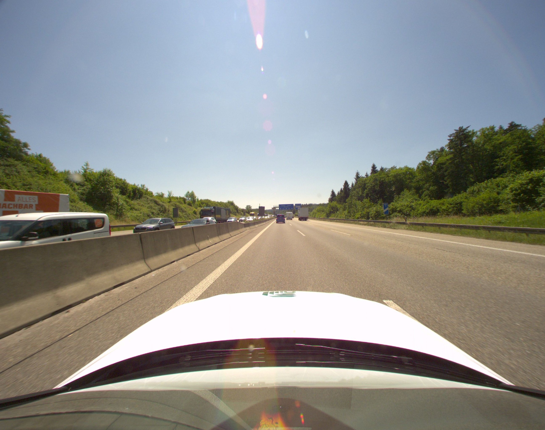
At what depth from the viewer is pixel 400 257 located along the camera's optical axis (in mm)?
7174

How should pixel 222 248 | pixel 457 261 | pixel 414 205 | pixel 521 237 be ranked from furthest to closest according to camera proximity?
pixel 414 205
pixel 521 237
pixel 222 248
pixel 457 261

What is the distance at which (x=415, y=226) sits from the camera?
1924 cm

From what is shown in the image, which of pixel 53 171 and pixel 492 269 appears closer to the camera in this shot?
pixel 492 269

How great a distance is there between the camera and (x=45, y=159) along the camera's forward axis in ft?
93.9

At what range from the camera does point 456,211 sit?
1174 inches

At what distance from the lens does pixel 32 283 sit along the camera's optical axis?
126 inches

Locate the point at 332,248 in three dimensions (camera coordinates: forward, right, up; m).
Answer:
(9.47, 2.59, -1.62)

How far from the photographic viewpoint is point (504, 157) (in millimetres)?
52830

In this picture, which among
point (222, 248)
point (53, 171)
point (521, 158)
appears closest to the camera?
point (222, 248)

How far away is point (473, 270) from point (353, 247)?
459 centimetres

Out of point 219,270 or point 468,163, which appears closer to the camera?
point 219,270

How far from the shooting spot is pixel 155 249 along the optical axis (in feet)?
21.0

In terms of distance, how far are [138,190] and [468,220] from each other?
55.3 metres

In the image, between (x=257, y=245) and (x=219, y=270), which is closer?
(x=219, y=270)

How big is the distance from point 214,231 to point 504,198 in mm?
32995

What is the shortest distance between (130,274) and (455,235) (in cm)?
1866

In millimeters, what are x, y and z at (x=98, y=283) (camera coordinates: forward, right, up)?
(4233, -3682, -1441)

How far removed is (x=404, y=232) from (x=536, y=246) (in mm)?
8280

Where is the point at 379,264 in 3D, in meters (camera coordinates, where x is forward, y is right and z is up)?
(6.26, 3.17, -1.54)

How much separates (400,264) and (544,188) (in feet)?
87.3

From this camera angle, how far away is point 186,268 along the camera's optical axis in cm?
619

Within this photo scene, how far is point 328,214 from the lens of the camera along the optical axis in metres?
72.4
